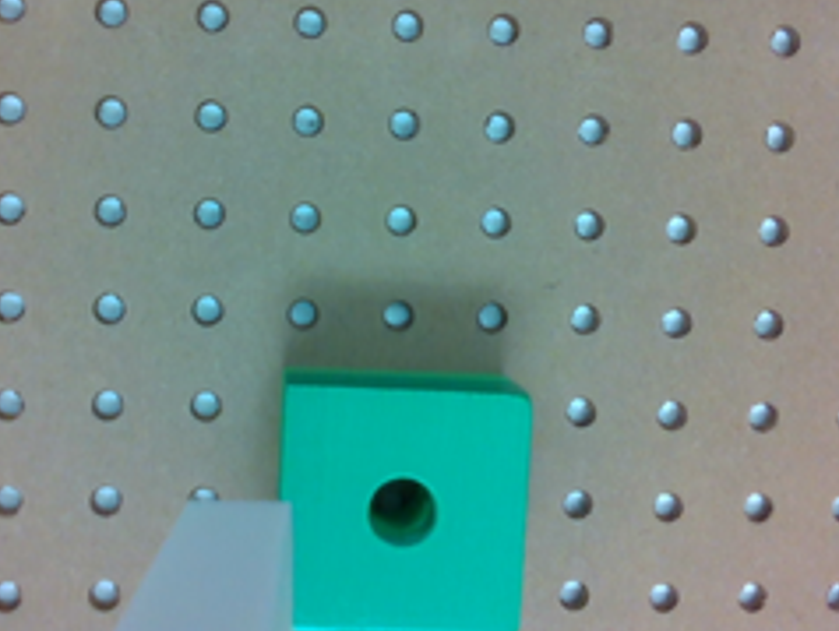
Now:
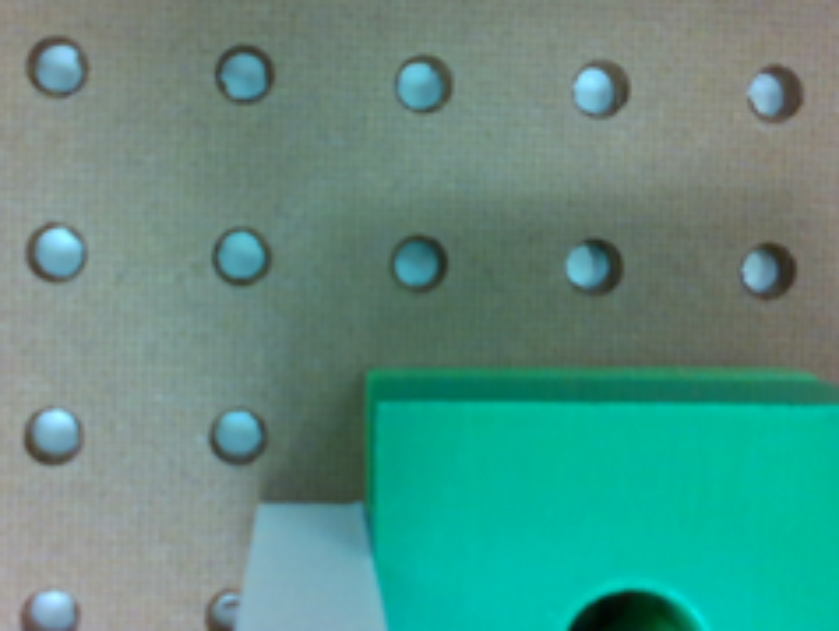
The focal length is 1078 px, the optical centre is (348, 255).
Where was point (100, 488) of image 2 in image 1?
[132, 433]
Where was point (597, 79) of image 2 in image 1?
[401, 213]
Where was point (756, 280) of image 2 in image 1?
[485, 322]
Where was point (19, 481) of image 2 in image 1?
[89, 430]
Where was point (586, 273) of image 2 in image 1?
[395, 318]
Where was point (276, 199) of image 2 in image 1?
[226, 280]
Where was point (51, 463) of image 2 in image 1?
[106, 419]
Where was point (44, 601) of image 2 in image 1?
[102, 492]
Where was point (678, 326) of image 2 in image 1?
[444, 347]
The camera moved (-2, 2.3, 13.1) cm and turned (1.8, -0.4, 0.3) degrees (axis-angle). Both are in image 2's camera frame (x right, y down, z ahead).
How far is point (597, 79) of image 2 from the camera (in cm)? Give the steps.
In image 1: (401, 213)
Lens distortion: small
Without the rotation = (401, 213) rotated by (-1.8, 0.4, -0.3) degrees = (408, 247)
Parallax in x = 408 − 597 = -189 px
Pixels from centre = 408 − 348 = 60 px
Depth = (focal length × move right − pixels from centre × move ahead) ÷ parallax = (1078 × (-2) − 60 × 13.1) ÷ (-189) = (-2156 − 786) ÷ (-189) = -2942 ÷ (-189) = 15.6 cm
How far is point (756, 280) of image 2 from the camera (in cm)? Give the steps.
In image 1: (485, 322)
Lens distortion: small
Without the rotation = (485, 322) rotated by (-1.8, 0.4, -0.3) degrees = (493, 355)
Parallax in x = 493 − 756 = -263 px
Pixels from centre = 493 − 348 = 145 px
Depth = (focal length × move right − pixels from centre × move ahead) ÷ parallax = (1078 × (-2) − 145 × 13.1) ÷ (-263) = (-2156 − 1899.5) ÷ (-263) = -4055.5 ÷ (-263) = 15.4 cm
